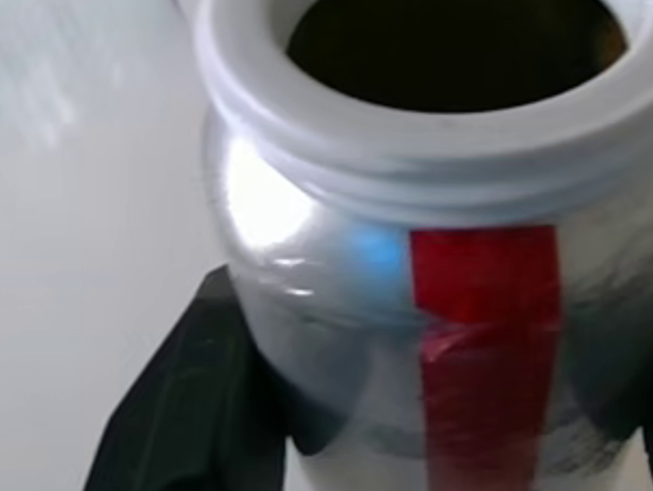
Tell me how far into the scene the spot at pixel (485, 264) sits, measured from the camera. I need it in centimeters.
7 centimeters
depth from camera for the spot at pixel (290, 137)
I need it in centimeters.
7 centimeters
Say the depth of the spot at pixel (442, 33). I need it in centimeters.
10 centimeters
Quick one: depth of the spot at pixel (165, 377), in centimeters?
9 centimeters
Tell me the distance between the spot at pixel (165, 377) and the spot at pixel (511, 329). I need it in centimeters.
4 centimeters
What's the distance to the spot at pixel (504, 277) from the camera position, in centimeters?
7 centimeters
What's the distance from my viewpoint to the spot at pixel (511, 329), in centimeters?
7 centimeters
Let me know the depth of the spot at pixel (362, 128). I need it in centimeters.
7 centimeters
